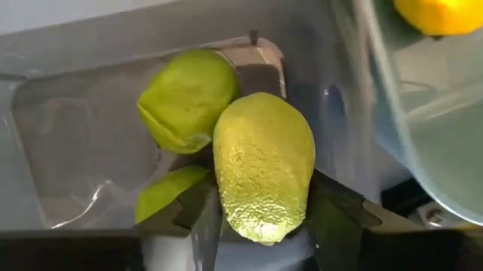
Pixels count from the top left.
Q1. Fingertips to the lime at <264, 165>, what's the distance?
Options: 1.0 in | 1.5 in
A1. 1.0 in

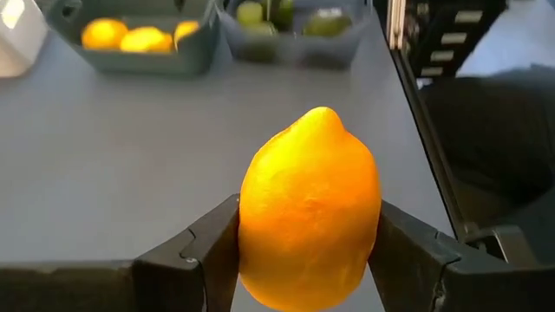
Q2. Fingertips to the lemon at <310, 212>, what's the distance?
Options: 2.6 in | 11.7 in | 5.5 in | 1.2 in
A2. 1.2 in

